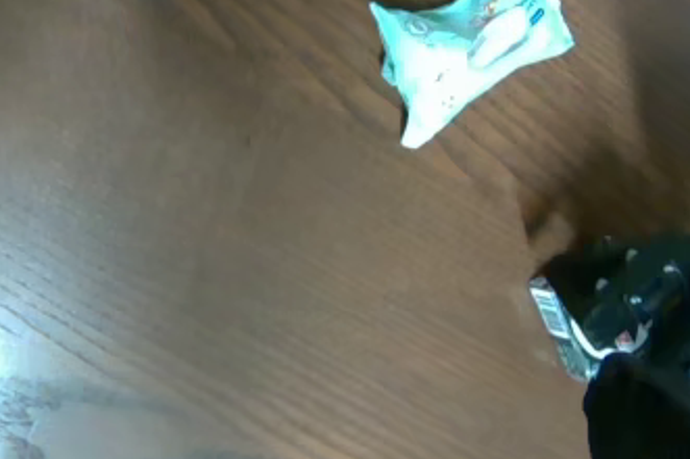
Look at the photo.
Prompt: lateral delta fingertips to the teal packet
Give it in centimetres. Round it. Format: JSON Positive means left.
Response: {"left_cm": -10}

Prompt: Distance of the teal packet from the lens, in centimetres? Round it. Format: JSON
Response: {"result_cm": 35}

